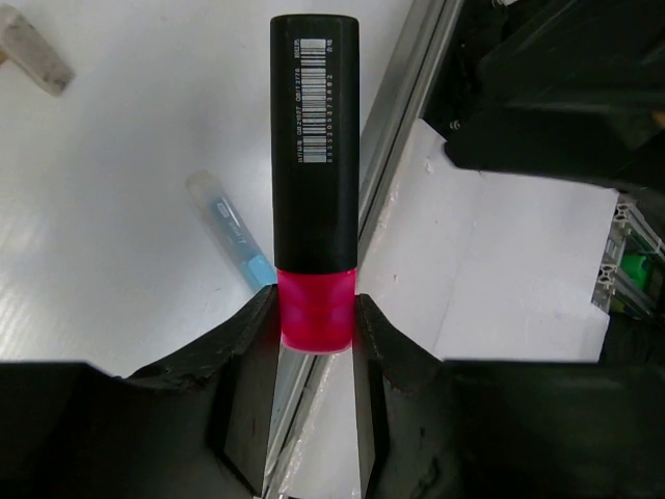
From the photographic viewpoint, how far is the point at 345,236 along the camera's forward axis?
0.127 meters

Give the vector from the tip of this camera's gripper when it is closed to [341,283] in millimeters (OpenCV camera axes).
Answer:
(9, -7, -18)

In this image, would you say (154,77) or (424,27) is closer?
(154,77)

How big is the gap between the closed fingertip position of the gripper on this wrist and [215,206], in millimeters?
199

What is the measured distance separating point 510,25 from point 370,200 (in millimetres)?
223

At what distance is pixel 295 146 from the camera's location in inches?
4.56

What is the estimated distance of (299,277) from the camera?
130mm

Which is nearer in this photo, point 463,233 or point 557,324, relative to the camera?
point 463,233

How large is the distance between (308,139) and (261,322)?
0.171 ft

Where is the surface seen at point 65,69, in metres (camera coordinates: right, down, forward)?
(-0.171, -0.118, 0.258)

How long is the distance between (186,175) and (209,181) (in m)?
0.018

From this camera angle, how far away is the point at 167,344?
1.045 ft

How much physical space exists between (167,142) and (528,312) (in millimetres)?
540

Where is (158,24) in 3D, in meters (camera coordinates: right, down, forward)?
(-0.128, -0.168, 0.297)

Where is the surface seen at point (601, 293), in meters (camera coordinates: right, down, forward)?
(0.487, 0.073, 0.733)

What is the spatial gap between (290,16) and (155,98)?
235 millimetres

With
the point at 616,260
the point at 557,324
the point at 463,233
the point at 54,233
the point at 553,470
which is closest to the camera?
the point at 553,470

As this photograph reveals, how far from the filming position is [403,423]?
0.051 metres

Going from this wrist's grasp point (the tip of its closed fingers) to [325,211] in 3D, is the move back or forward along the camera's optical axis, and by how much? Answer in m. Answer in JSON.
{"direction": "back", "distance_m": 0.027}

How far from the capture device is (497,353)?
56.7 centimetres

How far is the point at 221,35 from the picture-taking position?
0.323m

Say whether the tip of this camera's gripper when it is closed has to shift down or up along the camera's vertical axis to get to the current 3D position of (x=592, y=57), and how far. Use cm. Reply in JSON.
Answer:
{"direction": "up", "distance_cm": 6.4}

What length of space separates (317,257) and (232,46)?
0.897ft

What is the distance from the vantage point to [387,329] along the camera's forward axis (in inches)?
4.06

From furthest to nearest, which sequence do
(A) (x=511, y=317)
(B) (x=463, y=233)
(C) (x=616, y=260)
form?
(C) (x=616, y=260), (A) (x=511, y=317), (B) (x=463, y=233)

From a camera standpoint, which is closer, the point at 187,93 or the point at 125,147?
the point at 125,147

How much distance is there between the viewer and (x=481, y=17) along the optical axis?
1.565ft
